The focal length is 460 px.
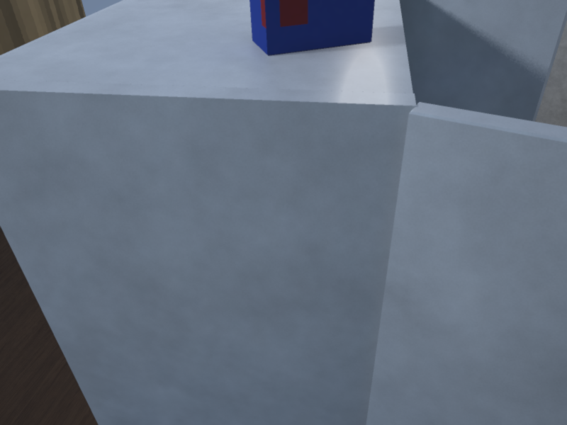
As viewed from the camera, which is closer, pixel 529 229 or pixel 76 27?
pixel 529 229

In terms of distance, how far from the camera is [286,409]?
1.235ft

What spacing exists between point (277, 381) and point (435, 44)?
382 millimetres

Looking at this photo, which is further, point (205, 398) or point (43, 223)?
point (205, 398)

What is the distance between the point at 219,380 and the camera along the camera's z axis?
0.369 m

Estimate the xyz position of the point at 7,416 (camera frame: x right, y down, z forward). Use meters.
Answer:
(-0.923, 0.684, 1.523)

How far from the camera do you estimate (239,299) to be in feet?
1.012

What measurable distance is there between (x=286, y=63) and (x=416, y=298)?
0.157m

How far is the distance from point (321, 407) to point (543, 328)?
0.196 metres

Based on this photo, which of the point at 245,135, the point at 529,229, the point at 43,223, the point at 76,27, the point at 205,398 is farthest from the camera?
the point at 205,398

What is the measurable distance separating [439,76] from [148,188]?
375 millimetres

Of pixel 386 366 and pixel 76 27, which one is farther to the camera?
pixel 76 27

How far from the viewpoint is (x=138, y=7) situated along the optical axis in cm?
41.3

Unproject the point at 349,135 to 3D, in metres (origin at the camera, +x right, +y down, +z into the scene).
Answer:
(0.033, -0.038, 0.225)

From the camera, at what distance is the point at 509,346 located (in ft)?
0.811

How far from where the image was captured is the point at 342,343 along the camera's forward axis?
0.317 m

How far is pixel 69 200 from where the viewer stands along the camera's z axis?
0.283 meters

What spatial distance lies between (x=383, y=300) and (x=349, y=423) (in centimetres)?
14.7

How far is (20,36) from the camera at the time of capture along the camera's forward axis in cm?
212.6

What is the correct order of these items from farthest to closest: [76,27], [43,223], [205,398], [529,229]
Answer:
[205,398]
[76,27]
[43,223]
[529,229]

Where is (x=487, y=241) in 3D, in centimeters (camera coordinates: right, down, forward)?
(9.9, 1.4, 22.1)

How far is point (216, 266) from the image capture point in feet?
0.965

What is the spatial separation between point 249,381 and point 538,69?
15.50 inches
